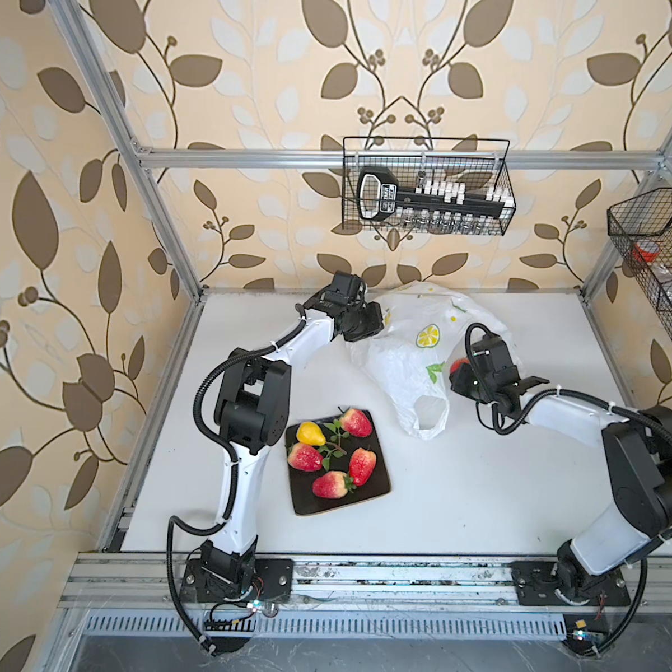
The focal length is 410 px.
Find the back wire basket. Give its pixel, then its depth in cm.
(395, 194), 85.2 cm
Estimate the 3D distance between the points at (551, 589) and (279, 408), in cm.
59.8
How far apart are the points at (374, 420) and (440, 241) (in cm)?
52.1
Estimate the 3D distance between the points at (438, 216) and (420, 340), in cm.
27.3
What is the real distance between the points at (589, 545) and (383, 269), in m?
0.832
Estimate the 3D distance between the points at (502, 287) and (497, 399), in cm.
63.8
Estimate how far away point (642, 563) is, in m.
0.701
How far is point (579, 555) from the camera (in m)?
0.641
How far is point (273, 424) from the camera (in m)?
0.583
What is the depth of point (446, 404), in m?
0.849
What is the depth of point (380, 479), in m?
0.857
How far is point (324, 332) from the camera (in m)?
0.725
